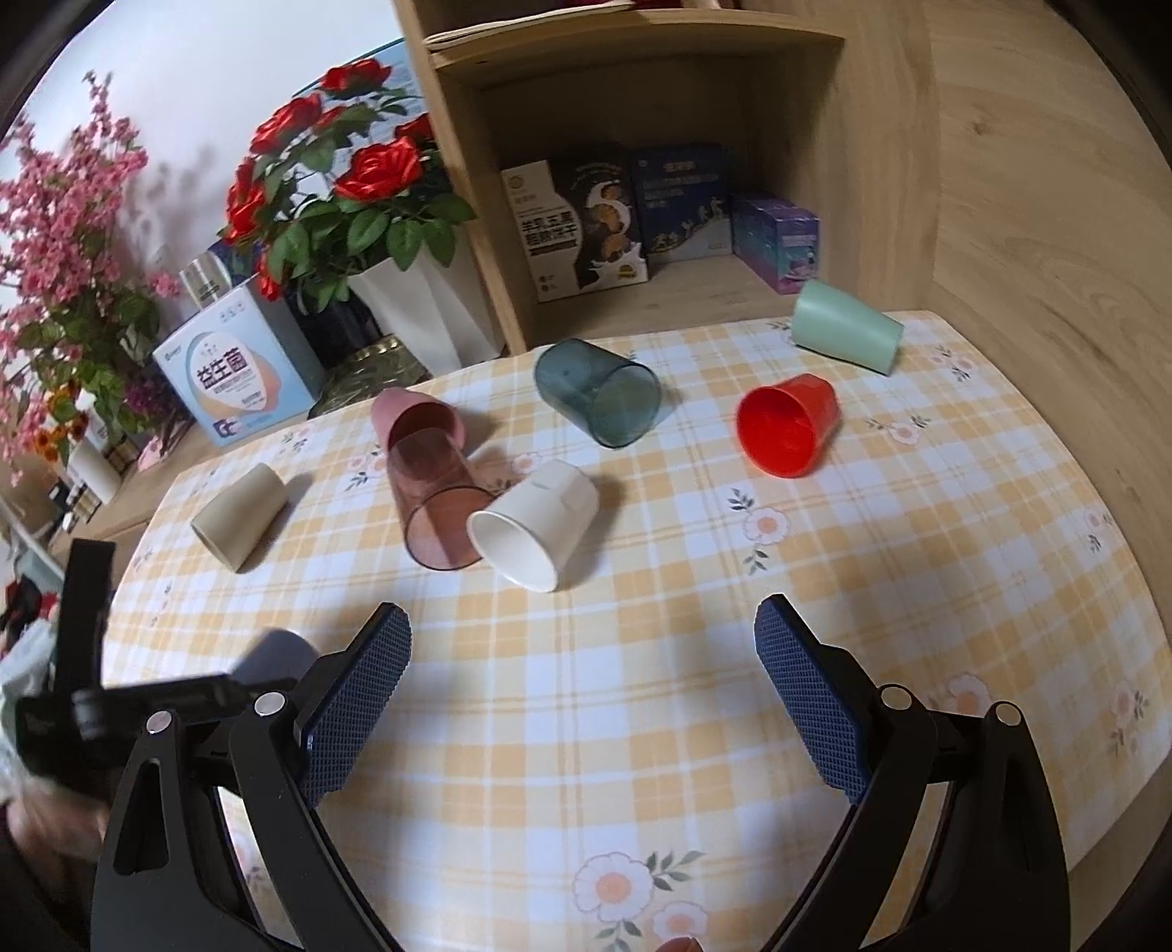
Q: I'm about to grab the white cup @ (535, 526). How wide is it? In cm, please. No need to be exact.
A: Around 5 centimeters, I'd say.
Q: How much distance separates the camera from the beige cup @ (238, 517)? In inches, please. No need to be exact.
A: It's 13 inches away.
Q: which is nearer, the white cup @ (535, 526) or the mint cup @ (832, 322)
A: The white cup is the nearer one.
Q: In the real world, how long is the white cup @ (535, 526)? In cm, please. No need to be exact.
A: I'd put the white cup @ (535, 526) at 8 centimeters.
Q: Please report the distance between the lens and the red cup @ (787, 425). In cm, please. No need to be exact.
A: Roughly 31 centimeters from the viewpoint.
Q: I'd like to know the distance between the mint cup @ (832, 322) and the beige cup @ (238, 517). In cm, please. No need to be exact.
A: Straight line: 58 centimeters.
